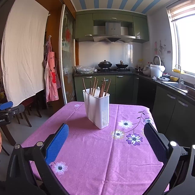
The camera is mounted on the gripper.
If you stretched a string from the pink floral cloth at 91,150 straight to the white slotted plastic utensil holder at 97,107, how long would it be? -> approximately 0.169 m
Which is nearer in depth, the pink floral cloth at 91,150 or the white slotted plastic utensil holder at 97,107? -> the pink floral cloth
Depth of point 83,89 from the viewer? -> approximately 2.008 m
Given 2 m, is point 152,100 nearer the camera than that? -> yes
